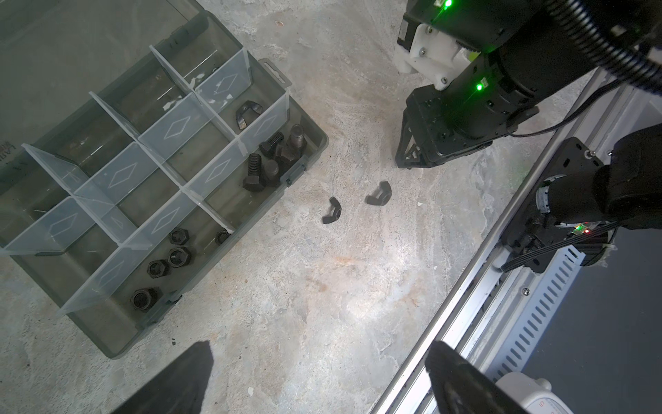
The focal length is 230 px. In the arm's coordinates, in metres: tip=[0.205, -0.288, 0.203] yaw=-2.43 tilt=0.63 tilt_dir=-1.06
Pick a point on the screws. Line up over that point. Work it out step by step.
Screws: pixel (272, 170)
Spot straight below the gripper: (299, 285)
Offset right in the image ≈ -0.034 m
Offset up in the image ≈ 0.122 m
Image right, in the arm's axes = (cos(yaw), sin(yaw)) = (cos(-2.43), sin(-2.43)) = (-0.757, -0.653)
Image up, in the arm's axes = (-sin(yaw), cos(yaw)) = (0.653, -0.757)
Move = offset right × image right + offset up × image up = -0.034 × (-0.757, -0.653) + 0.122 × (0.653, -0.757) = (0.105, -0.070) m
Goal = tip + move = (0.205, -0.288) + (0.105, -0.070) = (0.310, -0.358) m
Distance to move = √(0.105² + (-0.070)²) = 0.126 m
Already lined up (within 0.02 m)? 0.126 ≥ 0.02, so no
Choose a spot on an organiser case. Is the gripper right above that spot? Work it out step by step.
Organiser case: pixel (118, 342)
Spot straight below the gripper: (299, 285)
Offset right in the image ≈ -0.178 m
Offset up in the image ≈ -0.044 m
Image right, in the arm's axes = (cos(yaw), sin(yaw)) = (cos(-2.43), sin(-2.43)) = (-0.757, -0.653)
Image up, in the arm's axes = (-sin(yaw), cos(yaw)) = (0.653, -0.757)
Move = offset right × image right + offset up × image up = -0.178 × (-0.757, -0.653) + (-0.044) × (0.653, -0.757) = (0.106, 0.150) m
Goal = tip + move = (0.205, -0.288) + (0.106, 0.150) = (0.311, -0.138) m
Distance to move = √(0.106² + 0.150²) = 0.184 m
Lined up (within 0.02 m)? 0.184 ≥ 0.02, so no
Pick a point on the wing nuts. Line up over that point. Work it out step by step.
Wing nuts: pixel (382, 197)
Spot straight below the gripper: (299, 285)
Offset right in the image ≈ 0.105 m
Offset up in the image ≈ 0.103 m
Image right, in the arm's axes = (cos(yaw), sin(yaw)) = (cos(-2.43), sin(-2.43)) = (-0.757, -0.653)
Image up, in the arm's axes = (-sin(yaw), cos(yaw)) = (0.653, -0.757)
Move = offset right × image right + offset up × image up = 0.105 × (-0.757, -0.653) + 0.103 × (0.653, -0.757) = (-0.012, -0.147) m
Goal = tip + move = (0.205, -0.288) + (-0.012, -0.147) = (0.193, -0.435) m
Distance to move = √((-0.012)² + (-0.147)²) = 0.147 m
Already lined up (within 0.02 m)? 0.147 ≥ 0.02, so no
